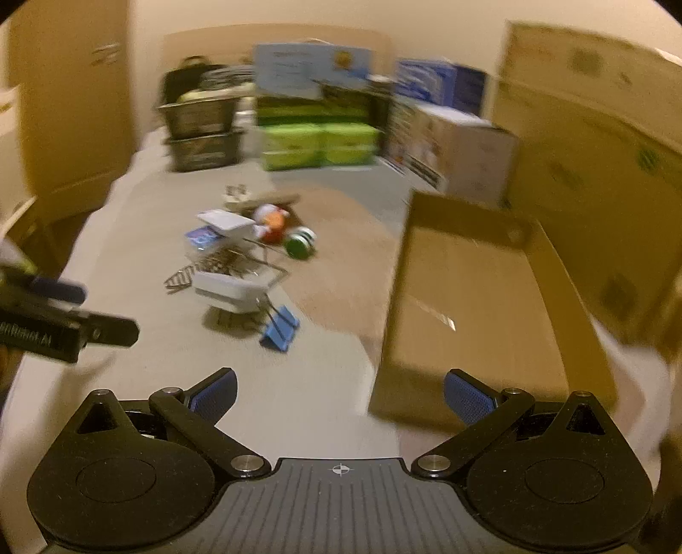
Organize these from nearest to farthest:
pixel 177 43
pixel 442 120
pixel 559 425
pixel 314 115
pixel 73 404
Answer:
pixel 559 425 < pixel 73 404 < pixel 442 120 < pixel 314 115 < pixel 177 43

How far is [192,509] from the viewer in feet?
0.134

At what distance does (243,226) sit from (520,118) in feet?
1.493

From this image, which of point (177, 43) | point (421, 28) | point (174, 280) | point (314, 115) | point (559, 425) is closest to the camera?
point (559, 425)

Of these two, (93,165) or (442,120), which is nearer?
(442,120)

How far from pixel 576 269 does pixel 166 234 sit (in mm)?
620

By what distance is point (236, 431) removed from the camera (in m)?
0.225

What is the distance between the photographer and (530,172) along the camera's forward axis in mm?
414

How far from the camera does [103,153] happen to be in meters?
1.353

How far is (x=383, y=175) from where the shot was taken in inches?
26.32

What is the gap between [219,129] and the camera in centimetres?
62.7

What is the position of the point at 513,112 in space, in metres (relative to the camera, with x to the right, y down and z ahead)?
(0.289, -0.302, 0.406)

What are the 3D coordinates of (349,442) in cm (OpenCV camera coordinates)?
(0.8, 11.2, 22.6)

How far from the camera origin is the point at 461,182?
1.465 ft

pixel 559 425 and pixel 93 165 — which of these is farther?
pixel 93 165

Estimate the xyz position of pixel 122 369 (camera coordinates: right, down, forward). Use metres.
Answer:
(-0.211, 0.072, 0.253)

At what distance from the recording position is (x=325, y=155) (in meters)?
0.668

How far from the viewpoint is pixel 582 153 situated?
311mm

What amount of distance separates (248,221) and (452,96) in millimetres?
433

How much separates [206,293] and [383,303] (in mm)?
186

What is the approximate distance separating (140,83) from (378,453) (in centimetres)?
194.2

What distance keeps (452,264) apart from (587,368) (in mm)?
229

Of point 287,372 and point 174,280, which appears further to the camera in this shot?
point 174,280
